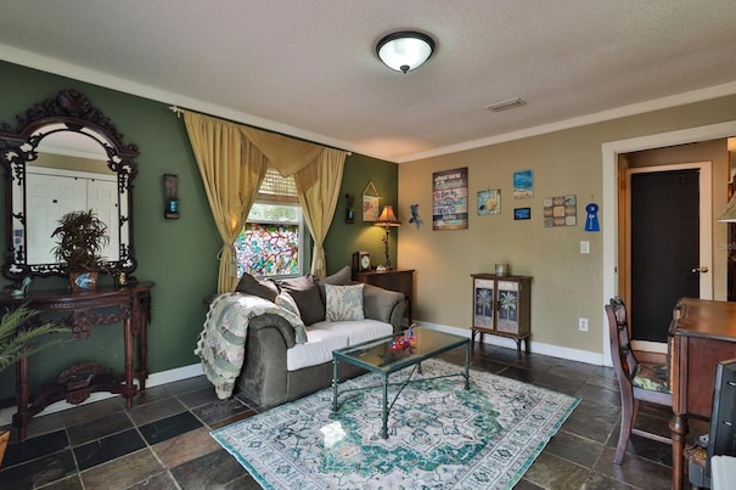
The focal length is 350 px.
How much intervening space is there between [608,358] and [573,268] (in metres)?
0.93

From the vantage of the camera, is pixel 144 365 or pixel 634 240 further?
pixel 634 240

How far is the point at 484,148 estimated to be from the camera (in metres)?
4.35

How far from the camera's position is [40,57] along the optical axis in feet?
8.32

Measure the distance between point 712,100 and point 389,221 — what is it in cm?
334

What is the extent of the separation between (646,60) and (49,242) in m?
4.47

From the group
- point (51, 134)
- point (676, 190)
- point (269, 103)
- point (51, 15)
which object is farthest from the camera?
point (676, 190)

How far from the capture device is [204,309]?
3.34 m

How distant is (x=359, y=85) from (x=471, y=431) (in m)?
2.69

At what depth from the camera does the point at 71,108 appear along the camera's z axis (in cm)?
266

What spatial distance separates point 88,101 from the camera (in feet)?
8.98

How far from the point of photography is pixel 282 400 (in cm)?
261

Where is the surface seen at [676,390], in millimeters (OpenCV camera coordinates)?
(1360, 642, 1517)

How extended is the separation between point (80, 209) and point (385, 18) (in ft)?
8.53

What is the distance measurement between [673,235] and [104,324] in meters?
5.64

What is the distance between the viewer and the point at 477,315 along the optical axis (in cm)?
410

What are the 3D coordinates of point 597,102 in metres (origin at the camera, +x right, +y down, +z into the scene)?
(2.14, -1.32, 3.22)

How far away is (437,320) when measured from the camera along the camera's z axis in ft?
15.9

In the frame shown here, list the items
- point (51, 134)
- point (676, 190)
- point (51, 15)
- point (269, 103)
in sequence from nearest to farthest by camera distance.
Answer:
1. point (51, 15)
2. point (51, 134)
3. point (269, 103)
4. point (676, 190)

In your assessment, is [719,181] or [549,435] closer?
[549,435]

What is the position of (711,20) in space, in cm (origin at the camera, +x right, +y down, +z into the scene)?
(199, -130, 200)

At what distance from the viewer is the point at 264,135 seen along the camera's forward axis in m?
3.67

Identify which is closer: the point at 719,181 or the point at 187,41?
the point at 187,41
